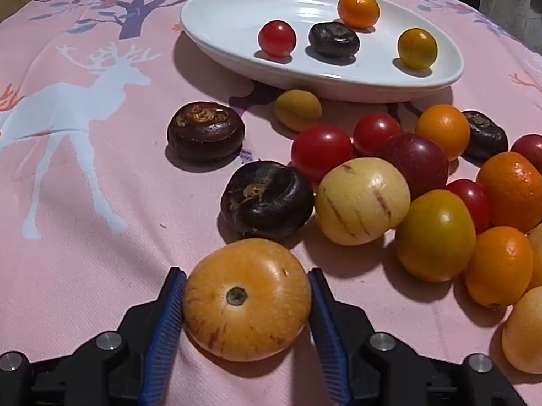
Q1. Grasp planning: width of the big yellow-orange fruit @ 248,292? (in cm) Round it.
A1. 4 cm.

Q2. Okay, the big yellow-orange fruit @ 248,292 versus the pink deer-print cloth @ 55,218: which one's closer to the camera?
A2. The big yellow-orange fruit.

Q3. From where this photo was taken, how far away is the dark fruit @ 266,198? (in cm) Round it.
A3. 14 cm.

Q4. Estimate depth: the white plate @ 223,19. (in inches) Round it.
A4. 12 in.

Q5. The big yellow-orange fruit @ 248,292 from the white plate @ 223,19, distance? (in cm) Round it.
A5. 28 cm.

